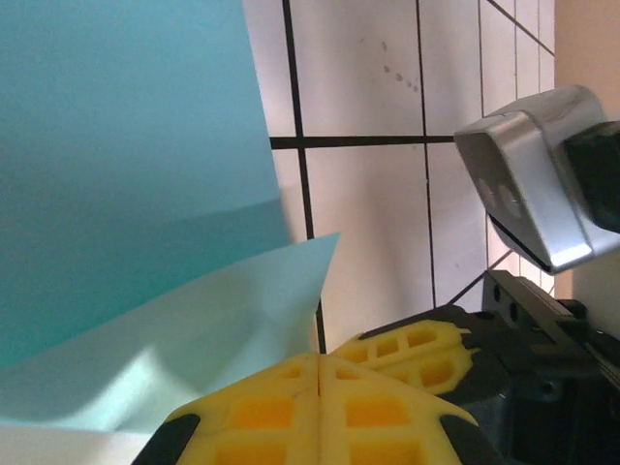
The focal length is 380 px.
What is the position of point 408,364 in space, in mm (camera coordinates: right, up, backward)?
(29, -38, -112)

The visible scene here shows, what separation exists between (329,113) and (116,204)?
0.281 feet

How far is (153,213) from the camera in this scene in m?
0.09

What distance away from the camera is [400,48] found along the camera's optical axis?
18.2 centimetres

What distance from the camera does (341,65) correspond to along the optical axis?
0.15 m

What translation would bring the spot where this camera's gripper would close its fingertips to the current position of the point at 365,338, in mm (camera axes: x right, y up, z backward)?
(19, -3, -44)

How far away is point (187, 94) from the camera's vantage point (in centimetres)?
9.9

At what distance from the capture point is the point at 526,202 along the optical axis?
0.09 metres

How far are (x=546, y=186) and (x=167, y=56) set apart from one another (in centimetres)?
9.4

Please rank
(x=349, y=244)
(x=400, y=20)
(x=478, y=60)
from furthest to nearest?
(x=478, y=60), (x=400, y=20), (x=349, y=244)

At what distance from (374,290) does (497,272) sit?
51mm

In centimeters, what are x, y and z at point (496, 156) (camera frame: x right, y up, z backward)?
(4.5, 1.9, -9.1)

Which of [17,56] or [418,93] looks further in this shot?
[418,93]

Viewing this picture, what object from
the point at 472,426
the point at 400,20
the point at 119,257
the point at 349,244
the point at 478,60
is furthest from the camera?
the point at 478,60

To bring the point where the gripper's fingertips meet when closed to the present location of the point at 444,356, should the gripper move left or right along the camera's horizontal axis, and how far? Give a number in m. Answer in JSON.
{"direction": "right", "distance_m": 0.038}

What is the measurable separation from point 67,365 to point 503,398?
0.10 m

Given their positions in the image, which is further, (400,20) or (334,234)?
(400,20)

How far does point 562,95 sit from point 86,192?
10.5cm

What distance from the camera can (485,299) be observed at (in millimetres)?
155

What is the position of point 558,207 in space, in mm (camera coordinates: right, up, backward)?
(55, 6, -84)

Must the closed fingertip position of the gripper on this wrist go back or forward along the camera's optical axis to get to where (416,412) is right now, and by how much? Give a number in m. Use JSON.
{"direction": "back", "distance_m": 0.028}

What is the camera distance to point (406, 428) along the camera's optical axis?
0.201 feet

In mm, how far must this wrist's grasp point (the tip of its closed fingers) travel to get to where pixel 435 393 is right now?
31

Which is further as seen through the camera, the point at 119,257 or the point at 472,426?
the point at 119,257

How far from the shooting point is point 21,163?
0.07m

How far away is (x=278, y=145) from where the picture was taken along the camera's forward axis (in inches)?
4.88
